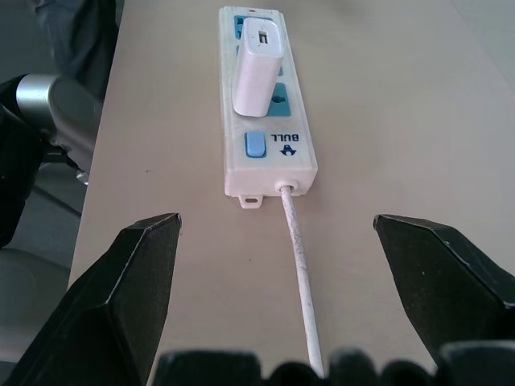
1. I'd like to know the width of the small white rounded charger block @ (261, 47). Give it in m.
0.024 metres
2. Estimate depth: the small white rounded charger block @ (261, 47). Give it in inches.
6.7 inches
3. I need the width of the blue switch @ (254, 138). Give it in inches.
0.5 inches
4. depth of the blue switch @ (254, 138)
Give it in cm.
18.8 centimetres
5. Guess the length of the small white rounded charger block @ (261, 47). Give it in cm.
5.5 centimetres
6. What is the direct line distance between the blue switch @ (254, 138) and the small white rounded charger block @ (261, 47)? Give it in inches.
2.0 inches
